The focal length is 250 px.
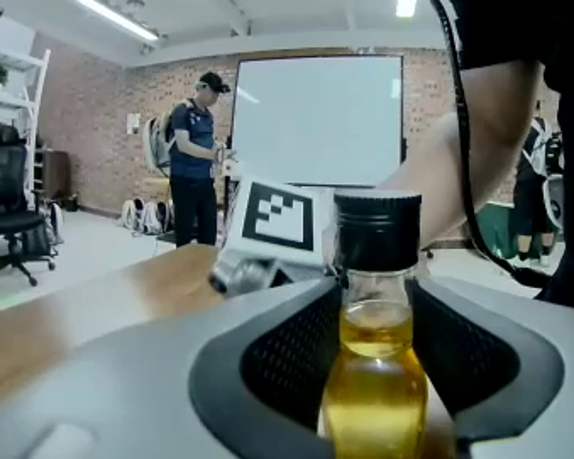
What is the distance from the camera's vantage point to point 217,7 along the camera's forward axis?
236.9 cm

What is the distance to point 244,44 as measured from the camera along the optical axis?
303.8cm

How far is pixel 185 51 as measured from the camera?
3.32 m

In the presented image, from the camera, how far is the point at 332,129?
64.36 inches

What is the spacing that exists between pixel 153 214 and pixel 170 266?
3.25 m

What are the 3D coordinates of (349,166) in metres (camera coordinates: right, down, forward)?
(0.405, -0.411, 1.647)

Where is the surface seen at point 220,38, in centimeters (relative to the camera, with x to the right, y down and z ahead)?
(-113.1, -259.2, 313.2)

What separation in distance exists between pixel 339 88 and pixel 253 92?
0.64m

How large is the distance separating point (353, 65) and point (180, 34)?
3.38 metres

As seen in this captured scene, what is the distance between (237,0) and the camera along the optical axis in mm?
2453

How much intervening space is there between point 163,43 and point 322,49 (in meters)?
2.64

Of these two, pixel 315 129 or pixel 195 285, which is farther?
pixel 315 129

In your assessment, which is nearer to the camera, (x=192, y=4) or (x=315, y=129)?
(x=315, y=129)

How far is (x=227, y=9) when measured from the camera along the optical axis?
2493mm

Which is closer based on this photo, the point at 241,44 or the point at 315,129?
the point at 315,129

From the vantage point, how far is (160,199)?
12.411 feet

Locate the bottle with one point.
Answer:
(376, 388)

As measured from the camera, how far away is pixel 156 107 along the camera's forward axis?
3613 mm
